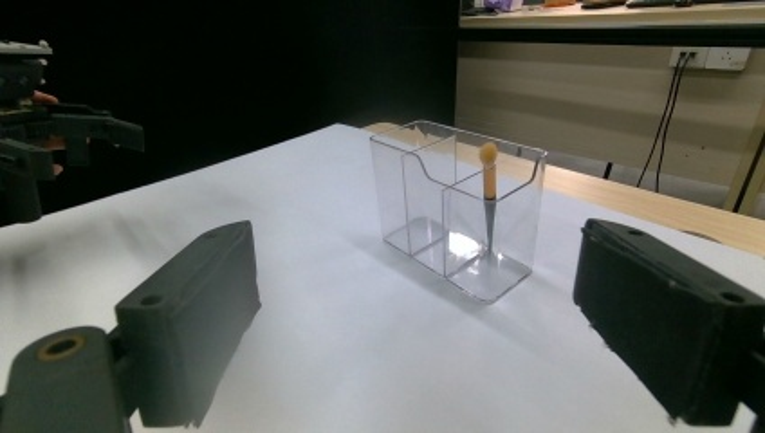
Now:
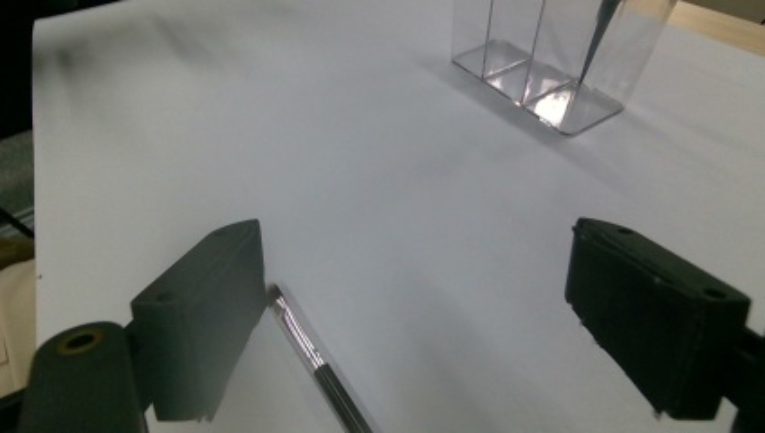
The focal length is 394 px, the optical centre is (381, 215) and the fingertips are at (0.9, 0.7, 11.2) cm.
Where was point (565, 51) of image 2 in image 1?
[472, 226]
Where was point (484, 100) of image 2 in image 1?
[414, 275]
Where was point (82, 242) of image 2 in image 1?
out of view
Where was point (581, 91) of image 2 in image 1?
[492, 259]
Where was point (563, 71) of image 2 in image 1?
[475, 241]
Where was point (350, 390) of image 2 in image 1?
out of view
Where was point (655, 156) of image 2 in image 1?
[564, 314]
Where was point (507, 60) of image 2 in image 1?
[429, 235]
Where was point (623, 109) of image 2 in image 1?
[531, 272]
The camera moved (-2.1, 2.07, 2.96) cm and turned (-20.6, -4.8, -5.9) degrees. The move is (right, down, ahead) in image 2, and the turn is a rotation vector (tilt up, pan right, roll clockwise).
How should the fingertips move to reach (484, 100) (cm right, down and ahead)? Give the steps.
Same point in image 1: (414, 275)
Lens distortion: small
Corrected for the turn = (414, 275) rotated by (20.6, 4.8, 5.9) degrees = (449, 137)
Parallax in y = 137 - 100 = 37 px
Pixels from centre = 137 - 215 = -78 px
Depth = (focal length * move down - pixels from centre * move ahead) / parallax = (394 * 2.07 - (-78) * 2.96) / 37 = (815.58 - (-230.88)) / 37 = 1046.46 / 37 = 28.3 cm
Right of the camera = (x - centre x) * depth / focal length = (484 - 381) * 28.3 / 394 = 7.4 cm
Down from the camera = (y - centre y) * depth / focal length = (100 - 215) * 28.3 / 394 = -8.3 cm
From the fingertips = (right, down, depth) - fingertips = (7.4, -8.3, 28.3) - (0.9, 0.7, 11.2) = (6.5, -9.0, 17.1) cm
If I closed now, would that point be between the fingertips? no
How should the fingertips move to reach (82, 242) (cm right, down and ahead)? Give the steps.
Same point in image 1: out of view, so can't triangulate
Estimated depth ~ 22.6 cm
Right of the camera ~ -17.4 cm
Down from the camera ~ 1.6 cm
From the fingertips = (right, down, depth) - fingertips = (-17.4, 1.6, 22.6) - (0.9, 0.7, 11.2) = (-18.3, 0.9, 11.4) cm
If I closed now, would that point be between the fingertips? no
